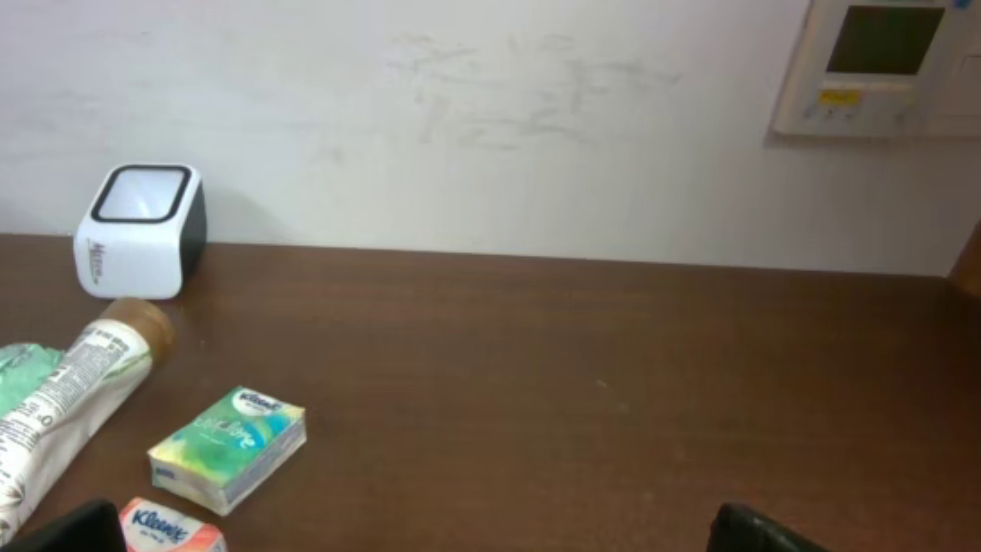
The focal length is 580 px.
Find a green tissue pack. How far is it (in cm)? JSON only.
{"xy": [212, 463], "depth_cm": 30.4}
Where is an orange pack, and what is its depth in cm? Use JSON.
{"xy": [176, 547], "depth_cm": 26.3}
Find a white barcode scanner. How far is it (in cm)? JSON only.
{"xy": [140, 235], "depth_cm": 48.9}
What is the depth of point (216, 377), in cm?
41.7
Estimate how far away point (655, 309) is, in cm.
53.5
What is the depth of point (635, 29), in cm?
52.3
